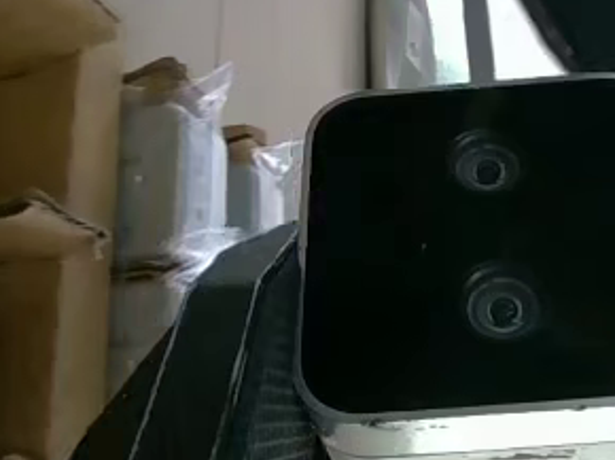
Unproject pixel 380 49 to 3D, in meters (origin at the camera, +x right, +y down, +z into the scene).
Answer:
(0.050, -0.122, 0.558)

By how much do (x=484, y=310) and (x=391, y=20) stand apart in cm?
50.8

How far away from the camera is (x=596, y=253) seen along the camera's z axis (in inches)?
3.38

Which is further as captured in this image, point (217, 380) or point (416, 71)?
point (416, 71)

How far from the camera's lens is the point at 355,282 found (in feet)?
0.292

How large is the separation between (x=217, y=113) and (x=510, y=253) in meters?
0.150

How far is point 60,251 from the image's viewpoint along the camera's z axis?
179 mm

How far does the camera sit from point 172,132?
8.39 inches

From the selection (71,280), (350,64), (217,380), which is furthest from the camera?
(350,64)

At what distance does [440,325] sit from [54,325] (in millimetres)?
111

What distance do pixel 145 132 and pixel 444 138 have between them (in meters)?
0.131

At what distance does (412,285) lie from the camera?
3.47 inches

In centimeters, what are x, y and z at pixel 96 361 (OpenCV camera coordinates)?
(-4.4, 2.8, 18.7)

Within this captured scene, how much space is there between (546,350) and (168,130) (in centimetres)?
14.7

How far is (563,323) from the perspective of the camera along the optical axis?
8.4 cm

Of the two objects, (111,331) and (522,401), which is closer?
(522,401)

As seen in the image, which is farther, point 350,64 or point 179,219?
point 350,64

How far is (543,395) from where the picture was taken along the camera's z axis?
0.081m

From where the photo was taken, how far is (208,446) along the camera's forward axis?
0.213 feet

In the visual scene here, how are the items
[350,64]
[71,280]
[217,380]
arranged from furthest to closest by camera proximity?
1. [350,64]
2. [71,280]
3. [217,380]

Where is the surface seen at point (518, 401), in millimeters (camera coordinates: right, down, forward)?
(21, 17, 81)

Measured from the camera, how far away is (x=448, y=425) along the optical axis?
0.272 feet

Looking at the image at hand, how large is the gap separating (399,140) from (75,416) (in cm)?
10.9
